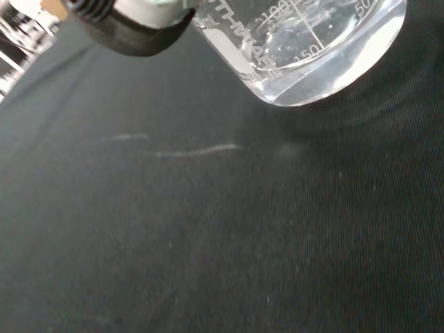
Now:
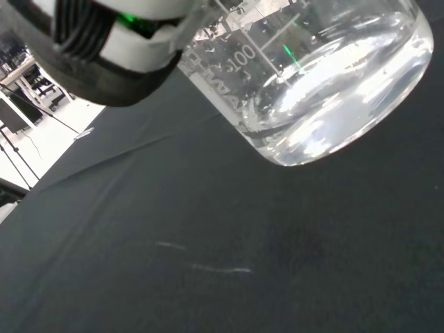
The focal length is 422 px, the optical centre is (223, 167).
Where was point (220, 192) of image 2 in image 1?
[192, 60]
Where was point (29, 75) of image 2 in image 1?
[8, 16]
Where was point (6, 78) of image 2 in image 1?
out of view
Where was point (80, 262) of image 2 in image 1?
[27, 177]
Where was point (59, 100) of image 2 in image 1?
[41, 39]
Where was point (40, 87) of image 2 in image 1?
[21, 27]
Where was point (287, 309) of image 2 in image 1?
[294, 186]
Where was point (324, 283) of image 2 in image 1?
[353, 137]
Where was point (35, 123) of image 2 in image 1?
[20, 64]
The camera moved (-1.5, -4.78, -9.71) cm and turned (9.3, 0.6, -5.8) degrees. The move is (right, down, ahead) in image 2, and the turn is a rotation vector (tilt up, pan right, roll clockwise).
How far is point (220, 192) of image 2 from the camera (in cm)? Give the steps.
Match in image 1: (192, 60)
Lens distortion: small
Without the rotation = (192, 60) rotated by (-9.3, -0.6, 5.8) degrees = (196, 128)
Shift in y = 128 - 192 = -64 px
Pixels from centre = 128 - 167 = -39 px
Depth = (focal length * move down - pixels from centre * move ahead) / shift = (422 * (-4.78) - (-39) * (-9.71)) / (-64) = (-2017.16 - 378.69) / (-64) = -2395.85 / (-64) = 37.4 cm
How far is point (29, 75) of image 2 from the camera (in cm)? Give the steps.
Match in image 1: (8, 16)
Lens distortion: small
Without the rotation = (8, 16) rotated by (-9.3, -0.6, 5.8) degrees = (25, 69)
Shift in y = 69 - 75 = -6 px, too small to triangulate
Depth ≈ 523.1 cm
